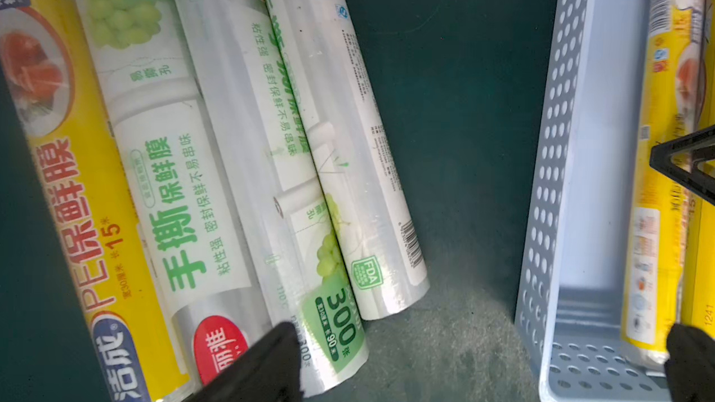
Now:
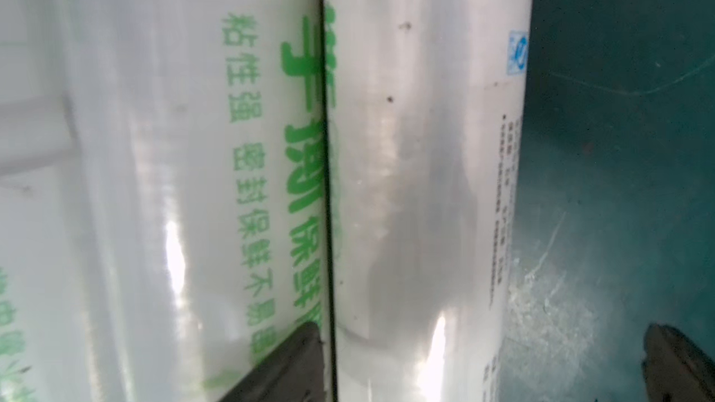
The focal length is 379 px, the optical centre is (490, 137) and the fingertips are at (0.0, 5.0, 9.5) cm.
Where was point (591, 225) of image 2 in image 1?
[419, 93]
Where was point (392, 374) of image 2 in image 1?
[332, 133]
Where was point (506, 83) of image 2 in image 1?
[339, 20]
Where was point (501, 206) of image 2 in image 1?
[354, 62]
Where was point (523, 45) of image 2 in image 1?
[344, 9]
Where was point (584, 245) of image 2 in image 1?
[419, 103]
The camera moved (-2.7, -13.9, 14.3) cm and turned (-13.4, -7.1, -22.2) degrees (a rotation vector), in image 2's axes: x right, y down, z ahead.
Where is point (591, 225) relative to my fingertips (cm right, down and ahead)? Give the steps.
Match in image 1: (419, 93)
Lens distortion: small
With the camera's turn undone = (419, 93) rotated by (13.4, 7.1, 22.2) degrees = (503, -14)
Parallax in y = -14 − 225 = -239 px
Pixels from centre = -14 − 137 = -151 px
Depth = (focal length × move down − pixels from centre × move ahead) ÷ parallax = (379 × (-13.9) − (-151) × 14.3) ÷ (-239) = (-5268.1 − (-2159.3)) ÷ (-239) = -3108.8 ÷ (-239) = 13.0 cm
Right of the camera ≈ 3.5 cm
Down from the camera ≈ 2.8 cm
Offset = (right, down, depth) − fingertips = (3.5, 2.8, 13.0) − (0.0, 5.0, 9.5) = (3.5, -2.2, 3.5) cm
If I closed now, would that point be between the fingertips? no
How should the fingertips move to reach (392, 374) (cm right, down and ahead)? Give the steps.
Match in image 1: (332, 133)
Lens distortion: small
With the camera's turn undone = (332, 133) rotated by (13.4, 7.1, 22.2) degrees = (408, -5)
Parallax in y = -5 − 374 = -379 px
Pixels from centre = -5 − 137 = -142 px
Depth = (focal length × move down − pixels from centre × move ahead) ÷ parallax = (379 × (-13.9) − (-142) × 14.3) ÷ (-379) = (-5268.1 − (-2030.6)) ÷ (-379) = -3237.5 ÷ (-379) = 8.5 cm
Right of the camera ≈ -2.2 cm
Down from the camera ≈ 5.0 cm
Offset = (right, down, depth) − fingertips = (-2.2, 5.0, 8.5) − (0.0, 5.0, 9.5) = (-2.2, 0.0, -1.0) cm
If I closed now, would that point be between the fingertips? maybe
